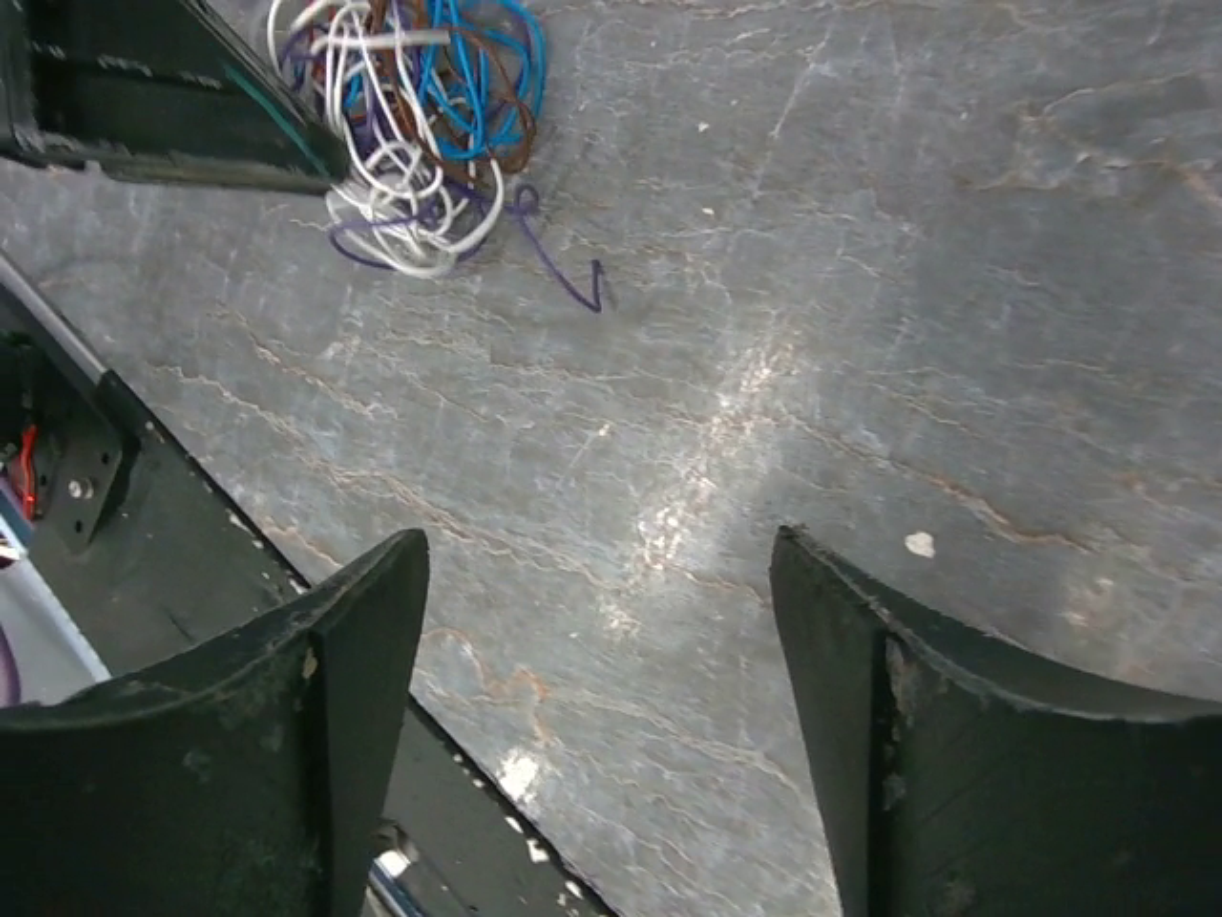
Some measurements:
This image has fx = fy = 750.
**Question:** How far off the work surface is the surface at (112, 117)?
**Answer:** 94 millimetres.

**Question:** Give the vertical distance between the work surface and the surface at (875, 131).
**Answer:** 0 millimetres.

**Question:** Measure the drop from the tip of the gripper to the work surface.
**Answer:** 79 millimetres.

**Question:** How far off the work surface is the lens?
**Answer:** 210 millimetres.

